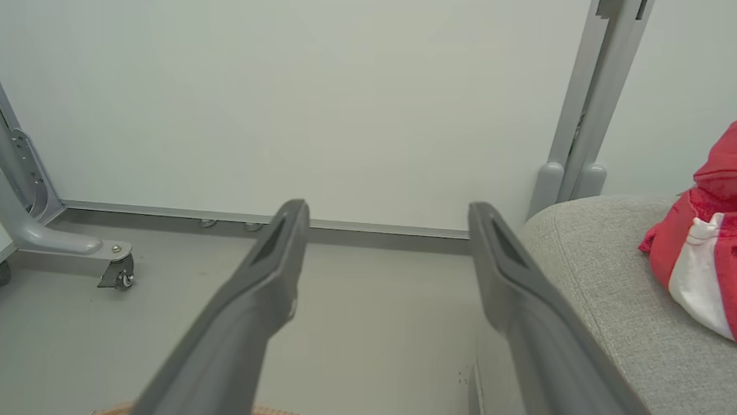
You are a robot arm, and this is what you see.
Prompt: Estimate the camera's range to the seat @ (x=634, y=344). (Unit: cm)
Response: 26.1 centimetres

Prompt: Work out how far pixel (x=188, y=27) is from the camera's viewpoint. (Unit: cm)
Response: 62.8 centimetres

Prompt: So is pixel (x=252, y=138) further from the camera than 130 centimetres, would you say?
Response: nope

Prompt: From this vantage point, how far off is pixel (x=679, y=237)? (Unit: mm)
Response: 264 millimetres

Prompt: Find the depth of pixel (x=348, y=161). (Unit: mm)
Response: 720 millimetres

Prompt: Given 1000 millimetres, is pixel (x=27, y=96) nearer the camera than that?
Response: yep

